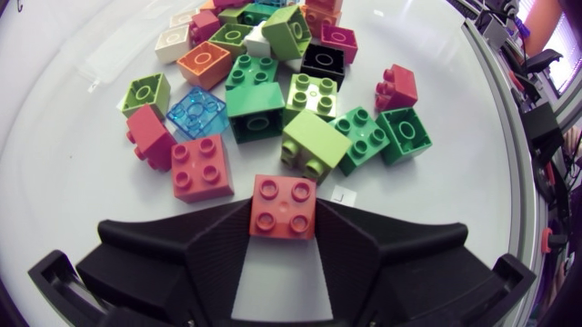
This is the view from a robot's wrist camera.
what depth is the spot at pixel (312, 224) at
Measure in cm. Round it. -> 9 cm
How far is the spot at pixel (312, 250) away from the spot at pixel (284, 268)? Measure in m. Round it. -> 0.02 m
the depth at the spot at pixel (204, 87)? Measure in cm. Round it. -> 14 cm
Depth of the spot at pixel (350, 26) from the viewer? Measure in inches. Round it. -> 8 in
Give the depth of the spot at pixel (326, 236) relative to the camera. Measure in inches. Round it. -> 3 in
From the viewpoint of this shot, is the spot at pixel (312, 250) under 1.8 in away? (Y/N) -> N
